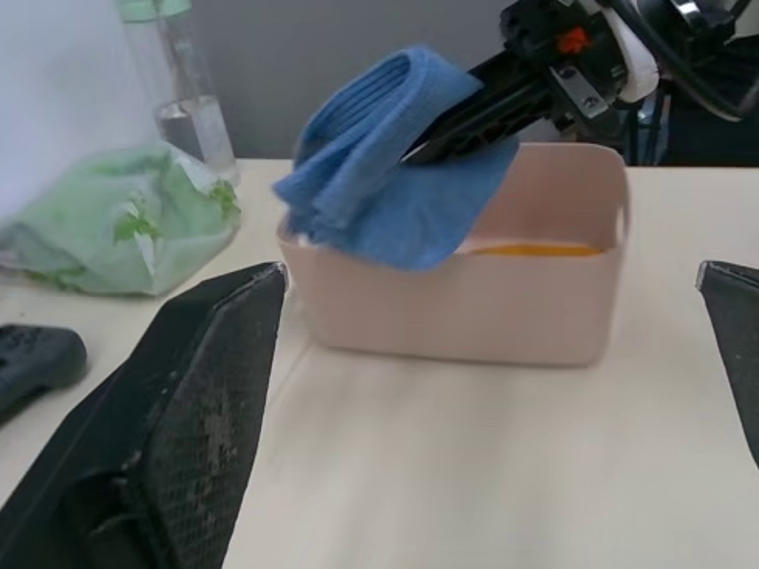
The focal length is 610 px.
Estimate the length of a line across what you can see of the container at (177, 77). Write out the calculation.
True span ≈ 6.9 cm
Endpoints: (144, 88), (206, 68)
Span in the image = √((206 - 144)² + (88 - 68)²) = 65 px
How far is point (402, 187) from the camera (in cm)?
29.1
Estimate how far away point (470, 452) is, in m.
0.359
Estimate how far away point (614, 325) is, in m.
0.436
